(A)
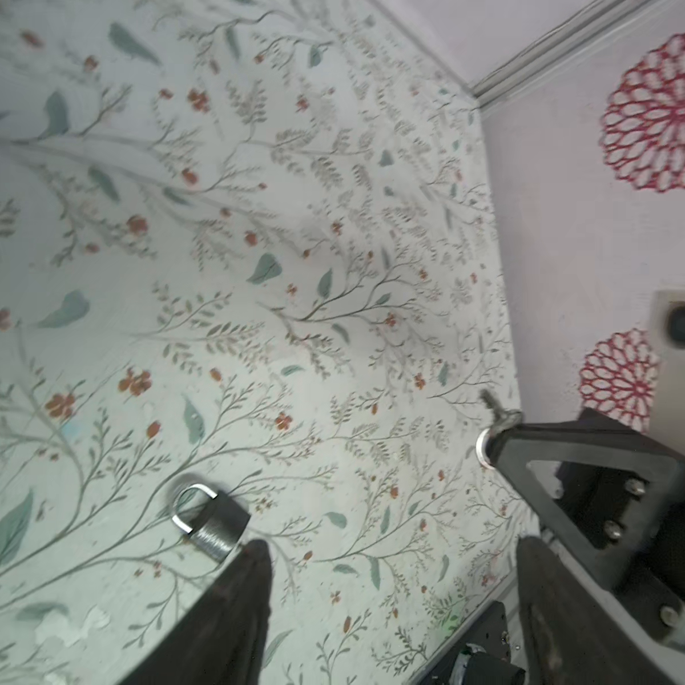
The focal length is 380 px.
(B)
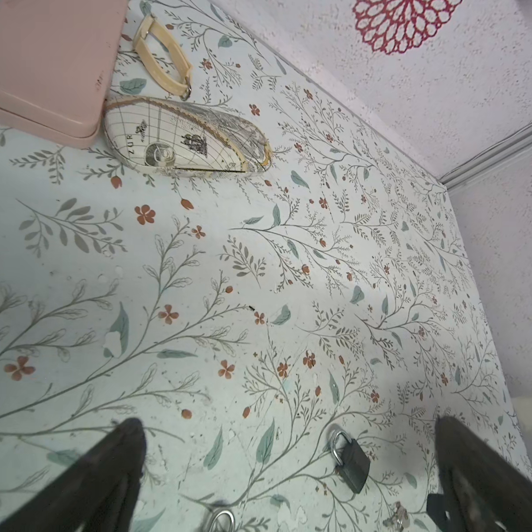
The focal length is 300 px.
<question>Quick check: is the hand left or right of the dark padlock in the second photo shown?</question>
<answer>left</answer>
